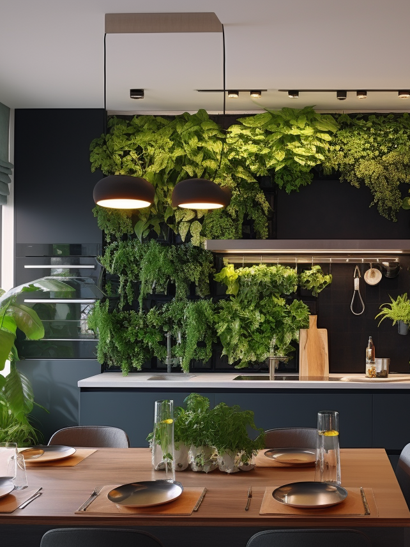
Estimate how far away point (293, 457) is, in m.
2.951
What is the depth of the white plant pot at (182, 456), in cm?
271.7
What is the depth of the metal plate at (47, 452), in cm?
298.6
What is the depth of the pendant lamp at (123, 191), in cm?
309.8
